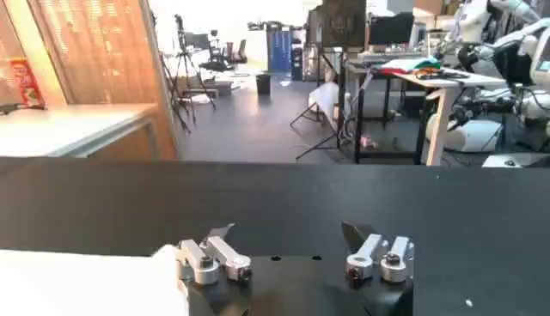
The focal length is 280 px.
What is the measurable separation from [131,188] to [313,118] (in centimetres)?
339.0

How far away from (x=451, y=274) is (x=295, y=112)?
394.8 centimetres

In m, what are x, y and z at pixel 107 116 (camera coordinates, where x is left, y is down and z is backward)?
(0.646, -0.173, -1.059)

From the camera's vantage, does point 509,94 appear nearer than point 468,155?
Yes

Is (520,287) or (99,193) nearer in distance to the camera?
(520,287)

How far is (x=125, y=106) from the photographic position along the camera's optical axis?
1205mm

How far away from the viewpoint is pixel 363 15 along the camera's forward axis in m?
1.959

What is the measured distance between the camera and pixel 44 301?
11.87 inches

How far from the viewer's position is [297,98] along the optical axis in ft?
16.353

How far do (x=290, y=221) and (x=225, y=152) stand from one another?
2566 millimetres

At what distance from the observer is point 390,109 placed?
3918 millimetres

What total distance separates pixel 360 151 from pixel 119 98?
1961mm

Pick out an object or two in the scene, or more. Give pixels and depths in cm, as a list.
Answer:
- white cloth (86, 283): 32.0 cm

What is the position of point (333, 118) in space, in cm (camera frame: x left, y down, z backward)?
(-65.2, -51.0, -328.2)

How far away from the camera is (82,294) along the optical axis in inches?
11.99

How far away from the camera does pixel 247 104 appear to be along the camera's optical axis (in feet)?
15.674

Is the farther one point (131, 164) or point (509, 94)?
point (509, 94)

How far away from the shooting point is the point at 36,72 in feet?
4.495
